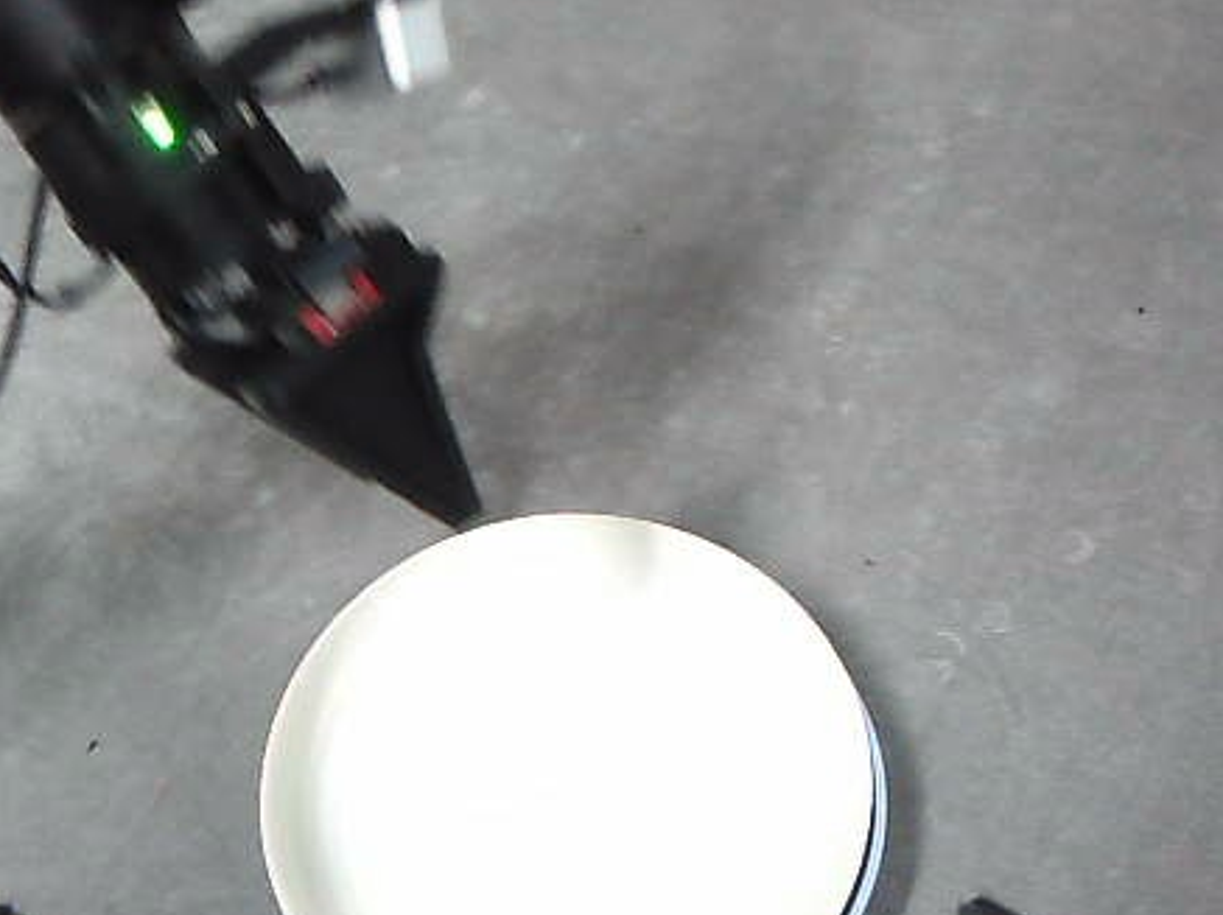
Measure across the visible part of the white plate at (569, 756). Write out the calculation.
Real span ≈ 20.4 cm
Edges: (261, 798), (871, 798)
Span in the image = 871 - 261 = 610 px
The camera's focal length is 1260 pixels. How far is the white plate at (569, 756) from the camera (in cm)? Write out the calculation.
Distance from the camera = focal length × real span / span in the image = 1260 × 20.4 / 610 = 42.1 cm
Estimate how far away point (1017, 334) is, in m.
0.52
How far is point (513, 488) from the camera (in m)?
0.54
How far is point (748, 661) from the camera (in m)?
0.45
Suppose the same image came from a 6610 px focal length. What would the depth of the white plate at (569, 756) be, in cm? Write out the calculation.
Distance from the camera = focal length × real span / span in the image = 6610 × 20.4 / 610 = 221.1 cm
